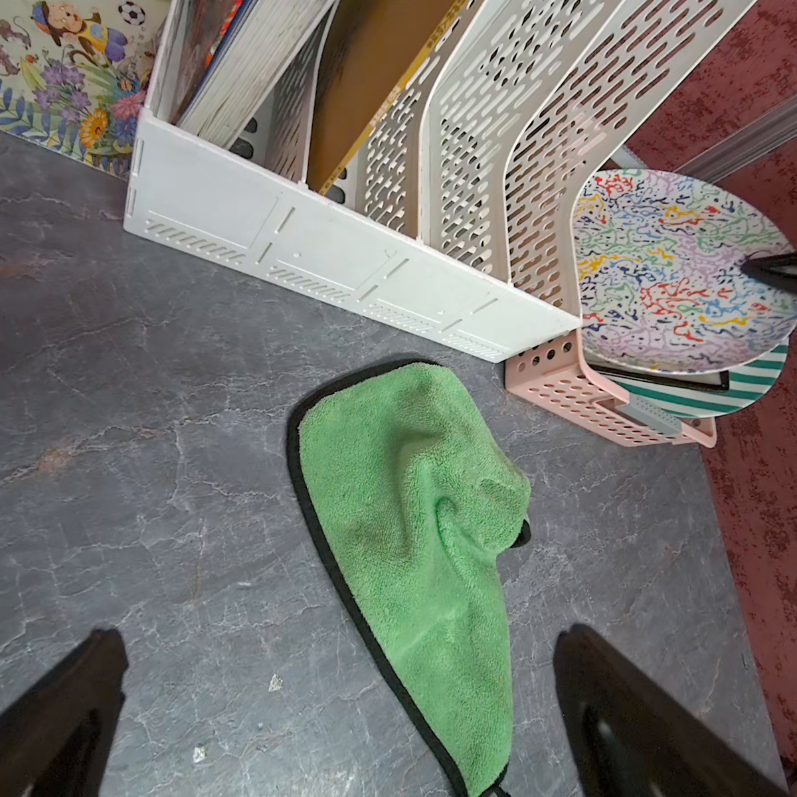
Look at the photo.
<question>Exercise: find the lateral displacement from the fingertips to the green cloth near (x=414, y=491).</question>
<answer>5.0 centimetres right</answer>
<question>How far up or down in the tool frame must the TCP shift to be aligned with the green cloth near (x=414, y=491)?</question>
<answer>10.3 centimetres down</answer>
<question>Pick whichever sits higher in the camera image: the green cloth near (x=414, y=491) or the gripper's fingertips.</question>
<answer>the green cloth near (x=414, y=491)</answer>
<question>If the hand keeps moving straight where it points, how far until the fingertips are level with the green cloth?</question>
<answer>about 18.0 centimetres</answer>
